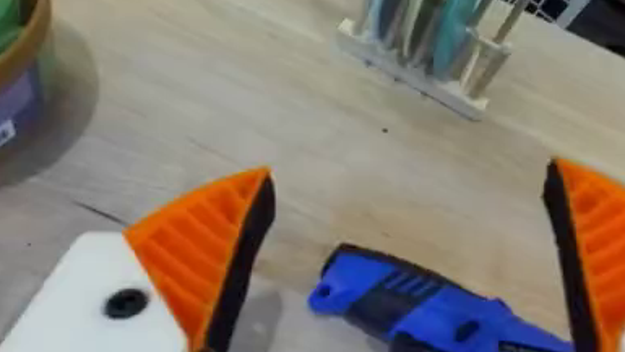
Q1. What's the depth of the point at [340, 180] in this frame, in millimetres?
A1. 402 mm

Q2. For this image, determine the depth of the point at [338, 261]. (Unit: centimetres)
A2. 34.2 cm

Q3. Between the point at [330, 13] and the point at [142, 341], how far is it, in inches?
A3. 15.1 in

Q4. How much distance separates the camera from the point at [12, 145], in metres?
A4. 0.371 m

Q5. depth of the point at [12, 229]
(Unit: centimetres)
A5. 35.2 cm

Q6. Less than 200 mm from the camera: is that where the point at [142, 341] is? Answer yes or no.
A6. yes

